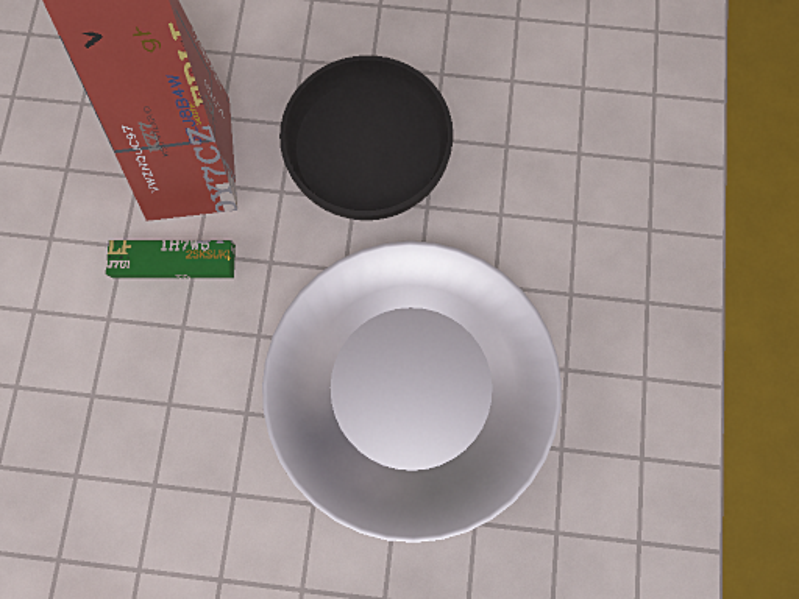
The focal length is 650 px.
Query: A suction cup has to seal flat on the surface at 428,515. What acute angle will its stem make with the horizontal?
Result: 61 degrees
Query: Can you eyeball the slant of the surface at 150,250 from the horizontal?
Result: 0 degrees
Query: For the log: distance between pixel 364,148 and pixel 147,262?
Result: 15.8 cm
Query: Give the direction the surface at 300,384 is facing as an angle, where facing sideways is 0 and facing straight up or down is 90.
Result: 61 degrees
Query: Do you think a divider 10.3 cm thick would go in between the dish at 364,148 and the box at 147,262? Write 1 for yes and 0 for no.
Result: 0
